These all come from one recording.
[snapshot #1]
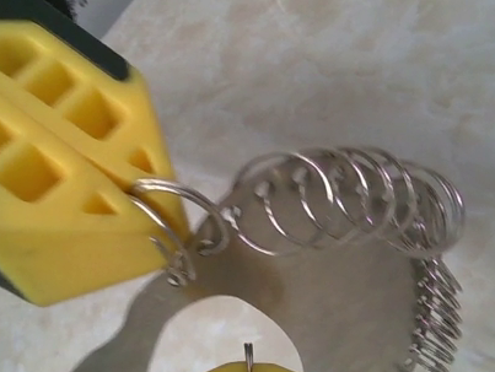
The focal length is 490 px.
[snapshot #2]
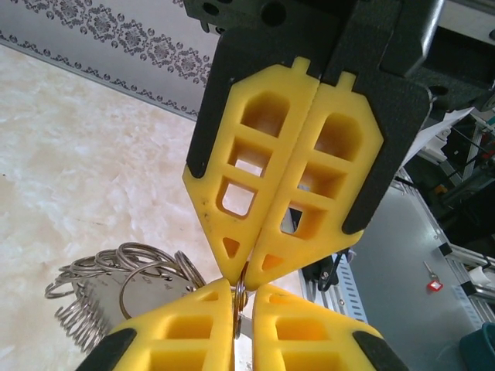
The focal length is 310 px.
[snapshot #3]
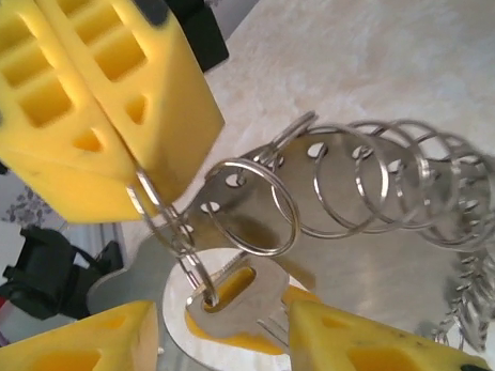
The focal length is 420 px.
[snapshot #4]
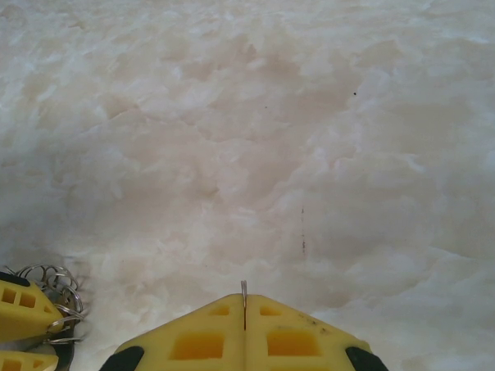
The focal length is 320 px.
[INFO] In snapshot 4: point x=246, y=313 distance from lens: 77 mm
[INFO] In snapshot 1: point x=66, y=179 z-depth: 95 mm
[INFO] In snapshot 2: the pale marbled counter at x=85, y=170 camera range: 441 mm
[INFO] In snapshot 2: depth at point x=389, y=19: 67 mm
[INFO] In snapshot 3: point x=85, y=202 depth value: 92 mm
